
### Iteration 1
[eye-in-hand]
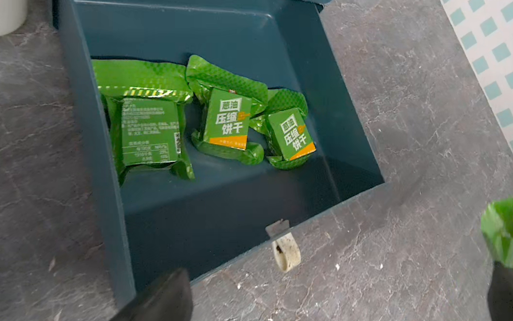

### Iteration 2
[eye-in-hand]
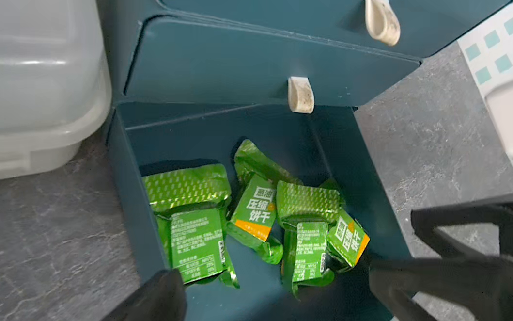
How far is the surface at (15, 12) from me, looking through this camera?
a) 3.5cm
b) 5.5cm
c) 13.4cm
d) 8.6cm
c)
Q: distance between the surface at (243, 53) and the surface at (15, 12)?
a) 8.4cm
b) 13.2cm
a)
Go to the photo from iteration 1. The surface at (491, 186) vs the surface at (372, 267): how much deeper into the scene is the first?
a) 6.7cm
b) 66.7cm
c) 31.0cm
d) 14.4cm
d)
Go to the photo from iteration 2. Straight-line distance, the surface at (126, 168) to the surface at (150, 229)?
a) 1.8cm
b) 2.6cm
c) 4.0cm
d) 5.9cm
c)
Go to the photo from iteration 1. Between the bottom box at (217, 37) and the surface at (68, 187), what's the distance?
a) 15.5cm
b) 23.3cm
a)
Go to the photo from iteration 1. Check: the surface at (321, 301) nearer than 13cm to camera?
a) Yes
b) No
b)
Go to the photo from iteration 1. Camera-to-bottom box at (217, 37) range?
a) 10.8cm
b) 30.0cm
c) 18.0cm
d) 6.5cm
b)
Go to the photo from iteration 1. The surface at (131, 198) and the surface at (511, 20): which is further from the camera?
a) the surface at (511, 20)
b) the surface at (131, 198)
a)
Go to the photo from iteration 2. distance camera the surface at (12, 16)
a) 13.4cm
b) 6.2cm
a)
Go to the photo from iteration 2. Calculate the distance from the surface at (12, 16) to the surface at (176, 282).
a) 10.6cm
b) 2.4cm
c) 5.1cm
a)
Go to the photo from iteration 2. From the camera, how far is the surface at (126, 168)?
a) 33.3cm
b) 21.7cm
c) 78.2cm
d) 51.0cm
b)
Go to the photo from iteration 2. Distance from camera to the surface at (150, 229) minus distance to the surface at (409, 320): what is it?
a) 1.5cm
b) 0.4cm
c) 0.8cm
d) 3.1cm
d)
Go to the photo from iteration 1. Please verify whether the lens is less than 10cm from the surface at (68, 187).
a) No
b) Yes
a)
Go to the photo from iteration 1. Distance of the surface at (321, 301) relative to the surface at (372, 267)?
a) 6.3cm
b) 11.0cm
a)
